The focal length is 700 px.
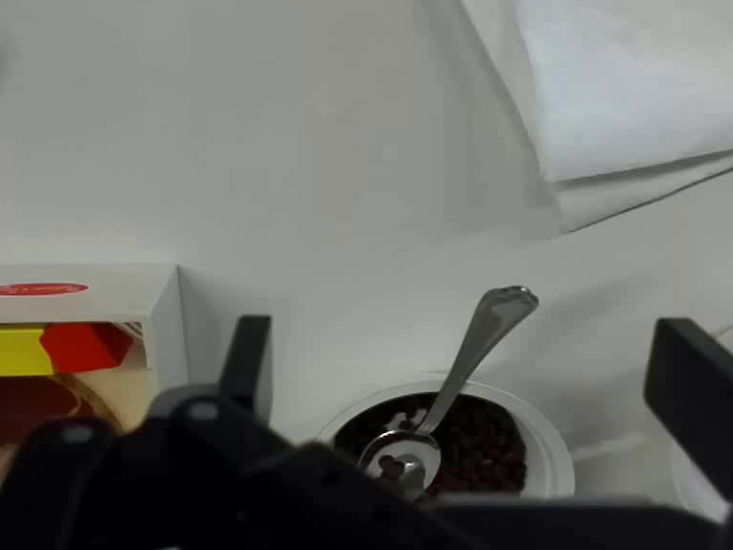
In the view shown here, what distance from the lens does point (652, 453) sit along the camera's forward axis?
473 millimetres

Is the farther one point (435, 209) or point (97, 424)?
point (435, 209)

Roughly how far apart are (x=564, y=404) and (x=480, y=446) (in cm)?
6.0

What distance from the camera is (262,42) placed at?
0.352m

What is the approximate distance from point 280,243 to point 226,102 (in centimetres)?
8.5

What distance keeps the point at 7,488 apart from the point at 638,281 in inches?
15.22

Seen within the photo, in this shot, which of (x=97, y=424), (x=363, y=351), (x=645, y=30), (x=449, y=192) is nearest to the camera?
(x=97, y=424)

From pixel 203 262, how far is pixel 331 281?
0.245 ft

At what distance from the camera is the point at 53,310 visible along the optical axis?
0.347 meters

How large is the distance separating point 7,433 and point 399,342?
0.817ft

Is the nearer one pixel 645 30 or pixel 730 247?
pixel 645 30

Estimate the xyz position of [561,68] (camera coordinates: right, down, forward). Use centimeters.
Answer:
(9.6, -10.2, 35.0)

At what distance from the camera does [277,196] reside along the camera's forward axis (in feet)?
1.271

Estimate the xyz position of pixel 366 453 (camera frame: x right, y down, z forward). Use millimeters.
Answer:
(0, 111, 438)

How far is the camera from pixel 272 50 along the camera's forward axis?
1.162ft

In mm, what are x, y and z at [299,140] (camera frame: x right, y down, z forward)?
(-36, -72, 374)

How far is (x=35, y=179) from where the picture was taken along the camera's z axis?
1.235 feet

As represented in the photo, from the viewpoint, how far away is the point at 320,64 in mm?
359

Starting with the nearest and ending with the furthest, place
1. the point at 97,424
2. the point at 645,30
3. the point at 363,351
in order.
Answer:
the point at 97,424 → the point at 645,30 → the point at 363,351

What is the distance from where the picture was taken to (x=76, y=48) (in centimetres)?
34.8

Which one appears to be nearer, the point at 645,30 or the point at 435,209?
the point at 645,30

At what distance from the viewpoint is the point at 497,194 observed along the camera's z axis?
393 mm
